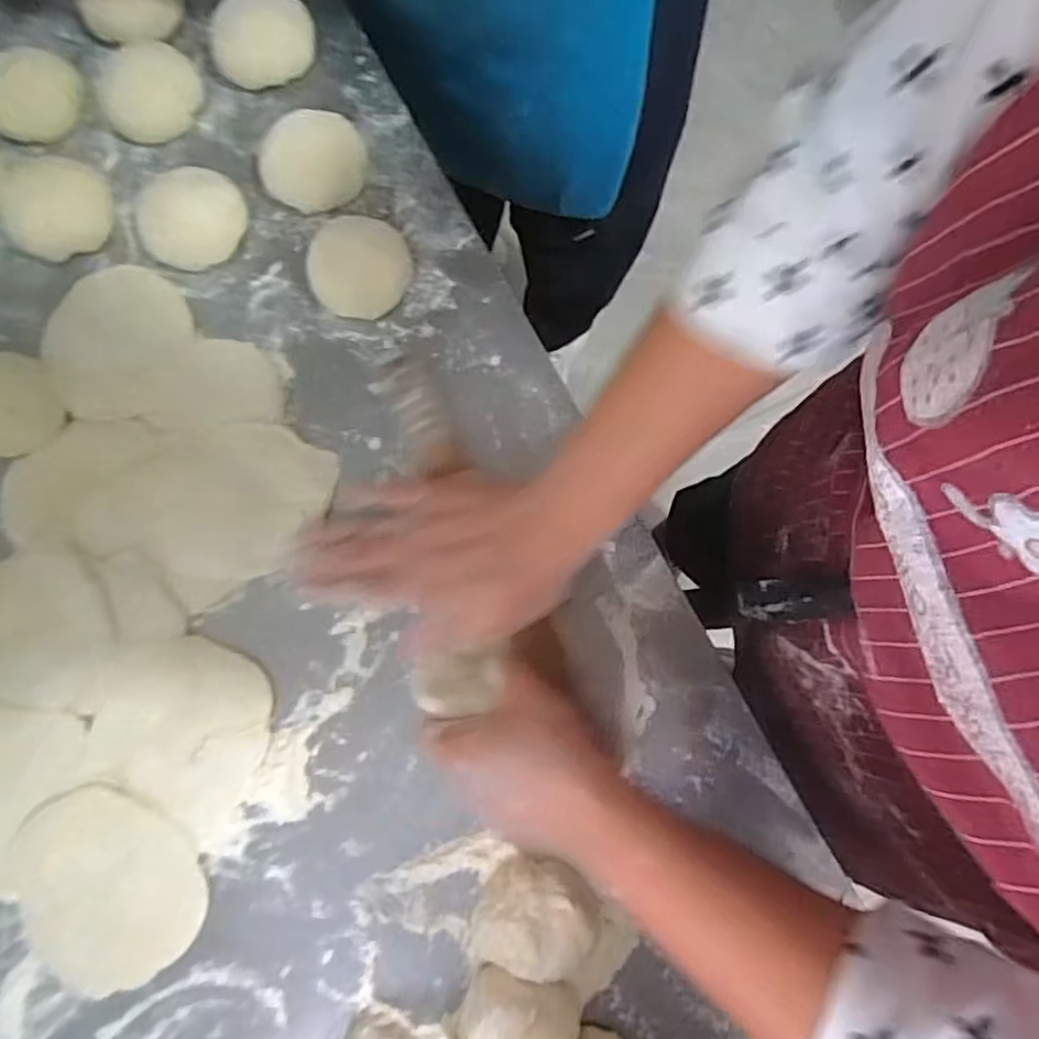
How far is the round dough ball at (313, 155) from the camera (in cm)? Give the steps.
Edges: (257, 161), (369, 161)
Physical size ~ 7.6 cm
Size in pixels = 369 - 257 = 112 px
Focal length ~ 680 px
Distance from the camera = focal length * physical size / size in pixels = 680 * 7.6 / 112 = 46.1 cm
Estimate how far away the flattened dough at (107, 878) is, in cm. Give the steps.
Edges: (101, 784), (101, 997)
Physical size ~ 12.0 cm
Size in pixels = 997 - 784 = 213 px
Distance from the camera = focal length * physical size / size in pixels = 680 * 12.0 / 213 = 38.3 cm
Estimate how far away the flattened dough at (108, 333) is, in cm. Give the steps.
Edges: (41, 342), (195, 342)
Physical size ~ 10.1 cm
Size in pixels = 195 - 41 = 154 px
Distance from the camera = focal length * physical size / size in pixels = 680 * 10.1 / 154 = 44.6 cm
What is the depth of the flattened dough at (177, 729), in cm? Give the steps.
Edges: (101, 668), (258, 770)
Physical size ~ 11.0 cm
Size in pixels = sqrt((258 - 101)**2 + (770 - 668)**2) = 187 px
Distance from the camera = focal length * physical size / size in pixels = 680 * 11.0 / 187 = 40.0 cm
